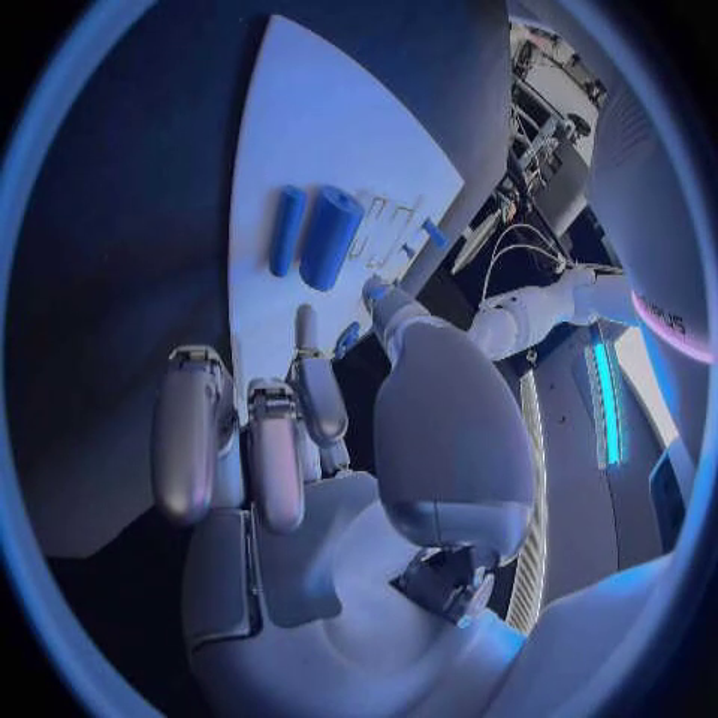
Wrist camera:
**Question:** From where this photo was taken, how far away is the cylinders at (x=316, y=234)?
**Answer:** It's roughly 12.9 centimetres from the lens.

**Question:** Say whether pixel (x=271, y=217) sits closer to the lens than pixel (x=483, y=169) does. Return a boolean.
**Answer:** True

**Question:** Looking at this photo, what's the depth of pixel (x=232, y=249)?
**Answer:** 10.2 centimetres from the camera.

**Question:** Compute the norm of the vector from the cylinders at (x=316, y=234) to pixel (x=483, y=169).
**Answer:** Best guess: 45.5 centimetres.

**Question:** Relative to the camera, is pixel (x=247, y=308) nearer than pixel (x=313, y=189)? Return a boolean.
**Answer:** False

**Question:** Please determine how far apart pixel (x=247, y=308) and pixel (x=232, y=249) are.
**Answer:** Straight line: 5.3 centimetres.

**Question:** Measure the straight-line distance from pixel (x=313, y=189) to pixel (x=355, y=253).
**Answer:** 8.2 centimetres

